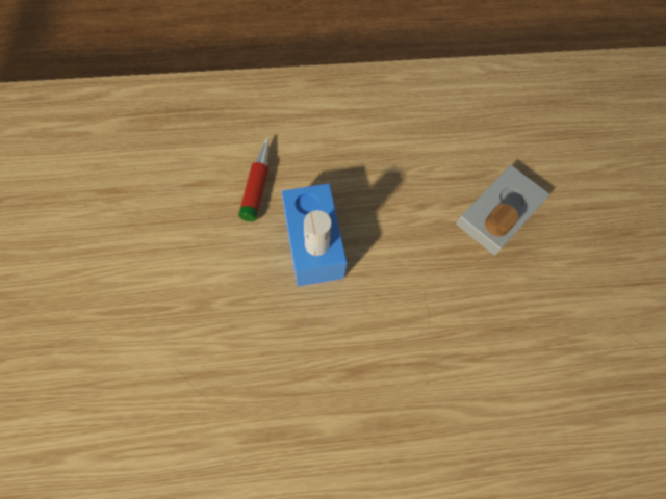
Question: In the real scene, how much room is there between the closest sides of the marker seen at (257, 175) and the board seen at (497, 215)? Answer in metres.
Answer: 0.18

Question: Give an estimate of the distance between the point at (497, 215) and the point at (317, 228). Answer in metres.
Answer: 0.17

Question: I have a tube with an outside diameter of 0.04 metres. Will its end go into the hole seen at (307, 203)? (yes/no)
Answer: No.

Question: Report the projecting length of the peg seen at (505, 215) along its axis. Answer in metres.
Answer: 0.02

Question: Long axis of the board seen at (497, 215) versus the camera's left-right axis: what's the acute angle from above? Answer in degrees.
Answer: 46

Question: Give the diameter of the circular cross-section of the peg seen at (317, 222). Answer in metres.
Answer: 0.02

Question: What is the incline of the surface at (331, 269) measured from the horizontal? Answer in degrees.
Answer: 89

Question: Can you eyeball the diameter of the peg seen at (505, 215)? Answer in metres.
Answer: 0.02

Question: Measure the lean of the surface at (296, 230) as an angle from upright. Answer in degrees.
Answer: 90

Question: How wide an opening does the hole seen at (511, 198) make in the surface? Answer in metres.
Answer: 0.02

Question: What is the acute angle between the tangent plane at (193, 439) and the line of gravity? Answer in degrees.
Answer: 90

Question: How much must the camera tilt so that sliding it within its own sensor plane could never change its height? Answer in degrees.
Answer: 22

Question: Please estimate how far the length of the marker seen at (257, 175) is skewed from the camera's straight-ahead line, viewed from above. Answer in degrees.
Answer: 4

